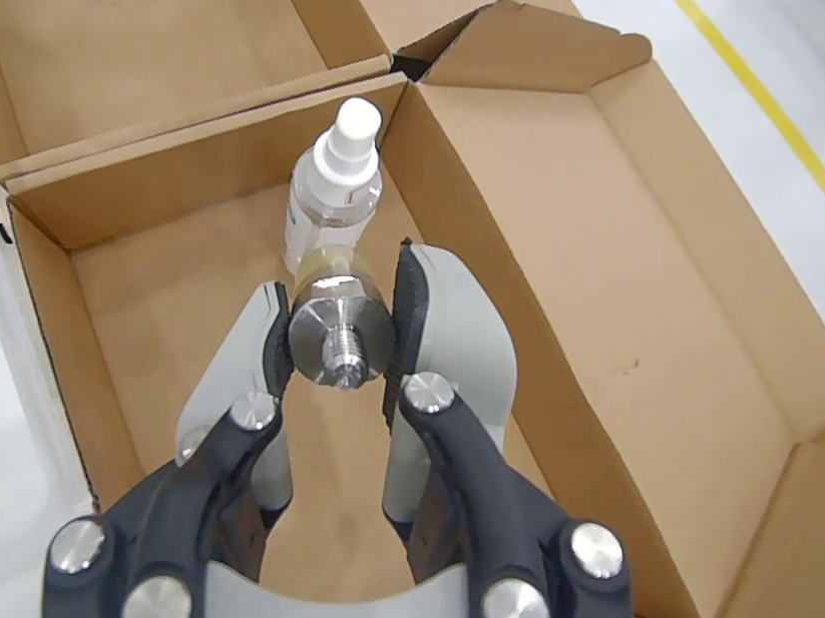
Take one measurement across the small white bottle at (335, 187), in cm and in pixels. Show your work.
Actual span: about 3.8 cm
Edges: (292, 180), (380, 195)
Apparent span = sqrt((380 - 292)^2 + (195 - 180)^2) = 89 px
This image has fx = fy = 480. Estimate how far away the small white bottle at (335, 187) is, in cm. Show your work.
Distance from the camera = focal length * actual span / apparent span = 480 * 3.8 / 89 = 20.5 cm
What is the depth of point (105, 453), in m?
0.20
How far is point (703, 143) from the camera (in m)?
0.37
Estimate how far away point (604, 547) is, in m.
0.07
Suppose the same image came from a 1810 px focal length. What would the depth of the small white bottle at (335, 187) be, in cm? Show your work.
Distance from the camera = focal length * actual span / apparent span = 1810 * 3.8 / 89 = 77.3 cm
